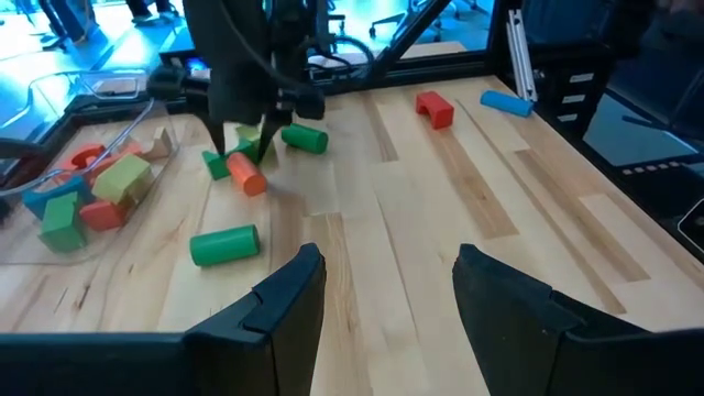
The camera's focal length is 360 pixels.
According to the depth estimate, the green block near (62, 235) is 0.364 metres from the camera.
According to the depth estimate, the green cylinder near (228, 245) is 0.343 metres from the camera.
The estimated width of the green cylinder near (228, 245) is 0.029 metres.
